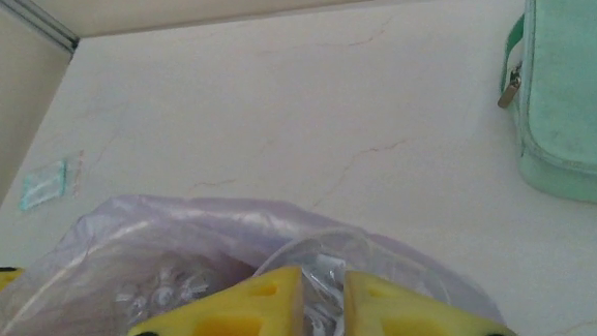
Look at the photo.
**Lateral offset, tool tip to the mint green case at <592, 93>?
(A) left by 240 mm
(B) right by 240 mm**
B

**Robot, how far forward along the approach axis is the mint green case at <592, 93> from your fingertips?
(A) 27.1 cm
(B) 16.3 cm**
A

